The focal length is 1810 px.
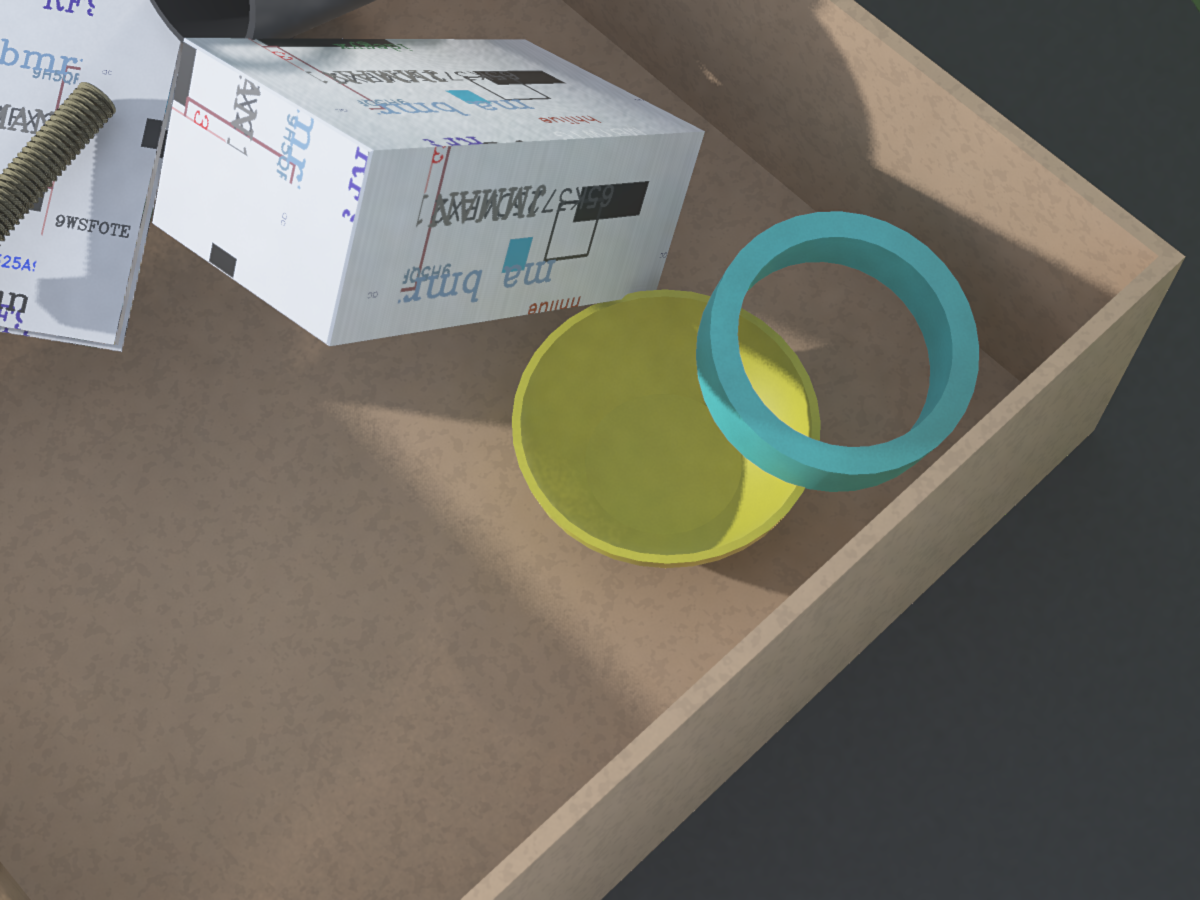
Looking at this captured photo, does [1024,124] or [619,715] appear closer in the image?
[619,715]

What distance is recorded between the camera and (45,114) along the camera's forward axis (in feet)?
2.102

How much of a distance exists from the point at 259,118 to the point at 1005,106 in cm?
33.5

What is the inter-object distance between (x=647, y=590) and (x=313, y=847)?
0.481 feet

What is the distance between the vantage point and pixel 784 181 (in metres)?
0.727

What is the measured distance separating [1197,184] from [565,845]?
40.3cm

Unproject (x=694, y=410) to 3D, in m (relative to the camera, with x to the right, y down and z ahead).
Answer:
(0.035, -0.015, 0.678)

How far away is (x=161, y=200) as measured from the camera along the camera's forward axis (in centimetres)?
60.0

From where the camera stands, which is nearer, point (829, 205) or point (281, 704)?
point (281, 704)

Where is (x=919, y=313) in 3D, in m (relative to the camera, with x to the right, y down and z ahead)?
(0.114, -0.049, 0.647)

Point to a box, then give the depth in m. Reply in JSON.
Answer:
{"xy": [417, 180], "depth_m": 0.551}

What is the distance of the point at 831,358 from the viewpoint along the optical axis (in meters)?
0.693

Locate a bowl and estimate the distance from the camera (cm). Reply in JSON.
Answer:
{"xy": [652, 432], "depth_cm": 67.4}

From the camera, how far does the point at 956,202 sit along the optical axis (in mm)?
643

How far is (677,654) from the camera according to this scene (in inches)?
25.15

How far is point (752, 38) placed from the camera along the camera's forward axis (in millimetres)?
676

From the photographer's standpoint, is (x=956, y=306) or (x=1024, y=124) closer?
(x=956, y=306)

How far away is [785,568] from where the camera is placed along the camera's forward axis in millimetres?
654

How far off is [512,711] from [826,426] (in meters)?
0.161
